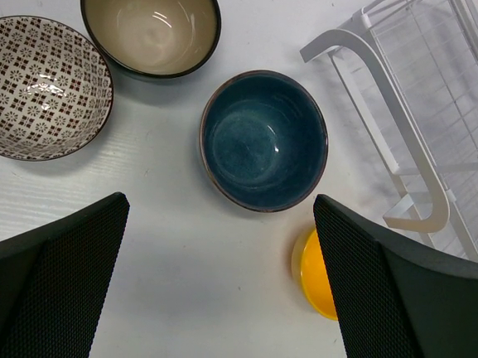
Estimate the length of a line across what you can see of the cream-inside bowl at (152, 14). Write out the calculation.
Real span ≈ 12.1 cm
Opposite edges: (84, 19), (219, 19)
Span in the image = 219 - 84 = 135 px
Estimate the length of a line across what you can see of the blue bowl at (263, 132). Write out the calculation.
Real span ≈ 13.9 cm
Opposite edges: (263, 70), (263, 211)
Span in the image = 211 - 70 = 141 px
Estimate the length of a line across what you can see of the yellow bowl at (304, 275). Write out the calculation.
Real span ≈ 7.9 cm
Opposite edges: (300, 236), (319, 313)
Span in the image = √((319 - 300)² + (313 - 236)²) = 79 px
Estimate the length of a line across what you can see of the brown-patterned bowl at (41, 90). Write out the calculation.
Real span ≈ 11.5 cm
Opposite edges: (41, 18), (41, 160)
Span in the image = 160 - 18 = 142 px
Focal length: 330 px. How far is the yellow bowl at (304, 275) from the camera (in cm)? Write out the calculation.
Distance = focal length × real span / span in the image = 330 × 7.9 / 79 = 33.0 cm
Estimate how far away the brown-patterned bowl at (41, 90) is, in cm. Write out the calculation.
Distance = focal length × real span / span in the image = 330 × 11.5 / 142 = 26.7 cm
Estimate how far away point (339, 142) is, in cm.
43.0
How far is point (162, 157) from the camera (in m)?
0.343
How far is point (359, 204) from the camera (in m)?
0.432
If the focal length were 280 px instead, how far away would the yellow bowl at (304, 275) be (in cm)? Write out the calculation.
Distance = focal length × real span / span in the image = 280 × 7.9 / 79 = 28.0 cm
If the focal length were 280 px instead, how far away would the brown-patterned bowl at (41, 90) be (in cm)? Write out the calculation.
Distance = focal length × real span / span in the image = 280 × 11.5 / 142 = 22.7 cm
